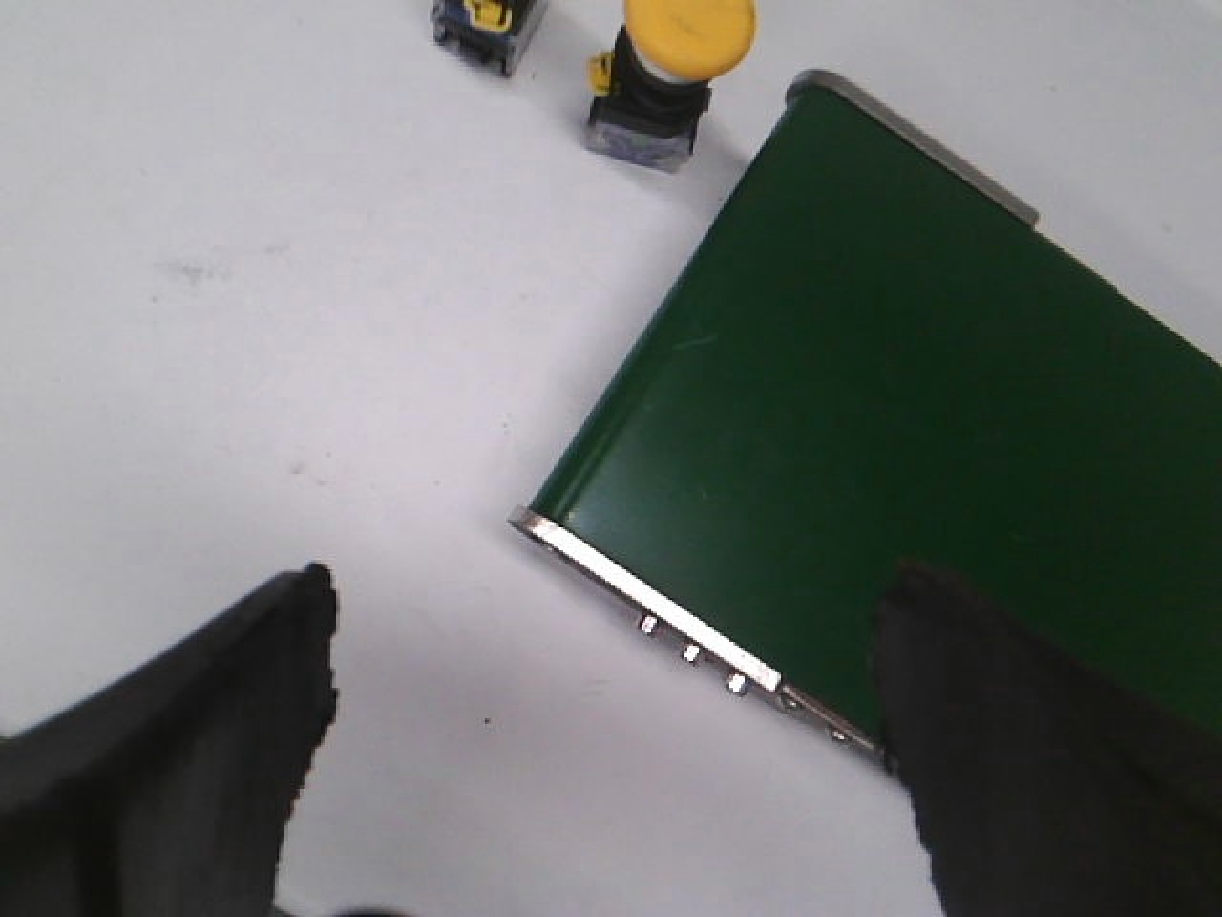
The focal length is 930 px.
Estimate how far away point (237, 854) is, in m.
0.091
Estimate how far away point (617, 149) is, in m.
0.327
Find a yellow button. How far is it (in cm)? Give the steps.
Pixel: (694, 39)
Edges: (632, 41), (751, 41)
Span in the image = 751 - 632 = 119 px
True span ~ 3.4 cm
Distance = focal length * true span / span in the image = 930 * 3.4 / 119 = 26.6 cm
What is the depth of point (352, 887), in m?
0.283
